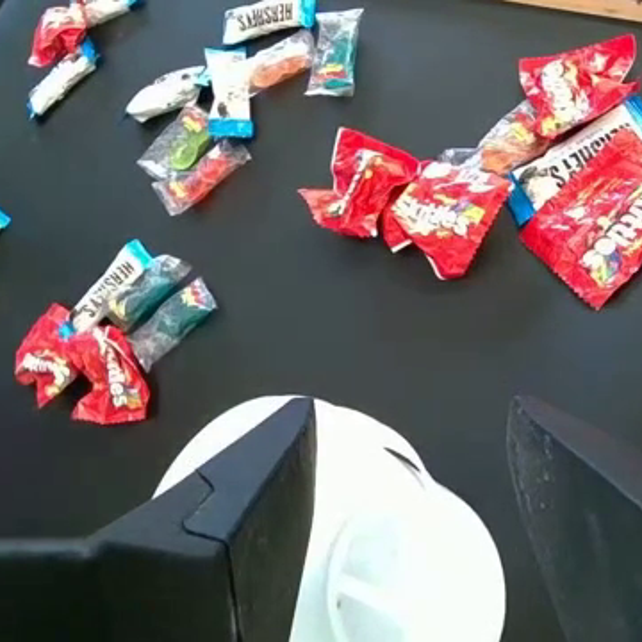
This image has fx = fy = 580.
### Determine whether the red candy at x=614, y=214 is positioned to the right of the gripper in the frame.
Yes.

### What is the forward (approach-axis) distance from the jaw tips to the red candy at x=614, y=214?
Approximately 0.213 m.

